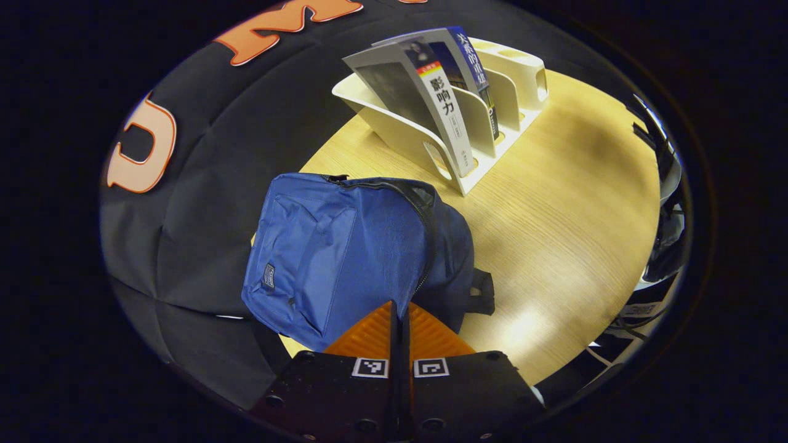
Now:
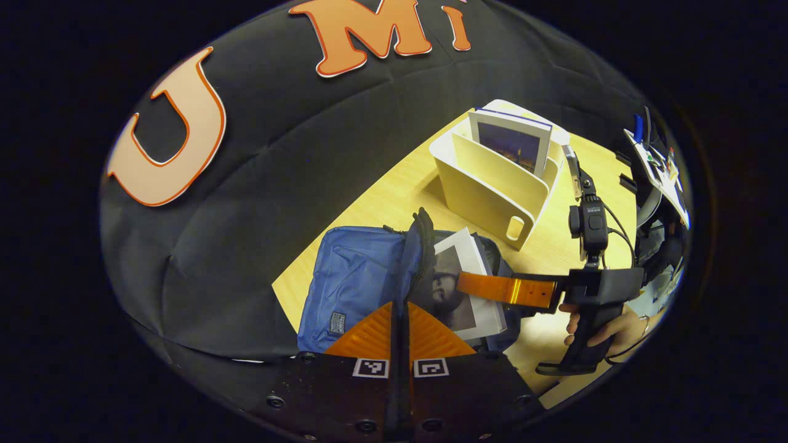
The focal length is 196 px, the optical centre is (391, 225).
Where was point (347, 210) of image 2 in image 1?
[308, 162]
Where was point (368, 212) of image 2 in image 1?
[321, 162]
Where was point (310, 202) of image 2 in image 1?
[264, 161]
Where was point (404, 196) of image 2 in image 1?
[354, 141]
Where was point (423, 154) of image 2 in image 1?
hidden
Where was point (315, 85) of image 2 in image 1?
[235, 73]
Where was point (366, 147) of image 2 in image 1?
[309, 101]
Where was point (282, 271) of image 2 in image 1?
[257, 227]
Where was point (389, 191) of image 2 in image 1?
[342, 138]
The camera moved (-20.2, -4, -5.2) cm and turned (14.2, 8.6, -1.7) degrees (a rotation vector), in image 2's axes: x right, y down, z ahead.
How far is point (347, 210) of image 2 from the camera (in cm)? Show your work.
In image 1: (308, 162)
Lens distortion: too large to triangulate
Depth ≈ 57.9 cm
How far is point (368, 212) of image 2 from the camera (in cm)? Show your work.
In image 1: (321, 162)
Lens distortion: too large to triangulate
Depth ≈ 55.3 cm
